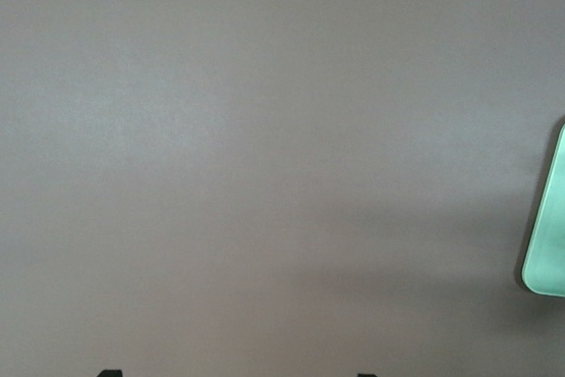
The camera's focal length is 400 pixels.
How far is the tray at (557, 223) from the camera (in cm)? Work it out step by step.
Real span ≈ 23.9 cm
Opposite edges: (551, 136), (551, 295)
Apparent span = 295 - 136 = 159 px
Depth = focal length · real span / apparent span = 400 · 23.9 / 159 = 60.1 cm
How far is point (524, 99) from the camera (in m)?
0.55
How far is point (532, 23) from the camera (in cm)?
52.8
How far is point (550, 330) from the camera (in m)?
0.62
